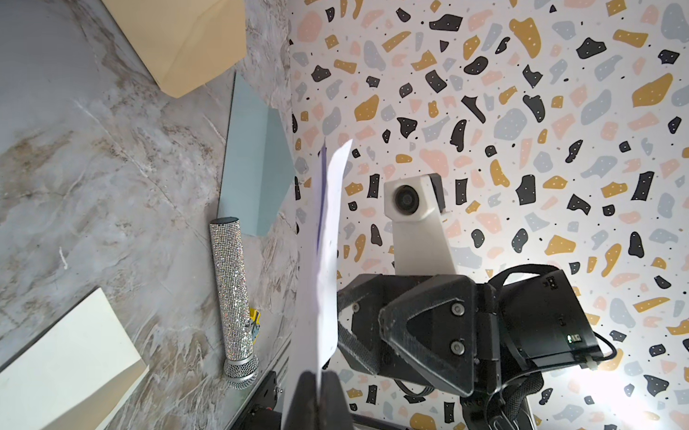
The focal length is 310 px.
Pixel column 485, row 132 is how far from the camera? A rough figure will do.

26 inches.

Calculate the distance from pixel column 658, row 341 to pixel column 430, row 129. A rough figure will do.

24 inches.

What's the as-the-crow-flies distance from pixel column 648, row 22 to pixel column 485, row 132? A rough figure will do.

11 inches.

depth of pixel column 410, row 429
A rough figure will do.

31 inches.

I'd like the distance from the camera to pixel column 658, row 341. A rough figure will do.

27 inches.

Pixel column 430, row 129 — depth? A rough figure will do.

26 inches.

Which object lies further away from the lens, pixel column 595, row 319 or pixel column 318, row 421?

Pixel column 595, row 319.

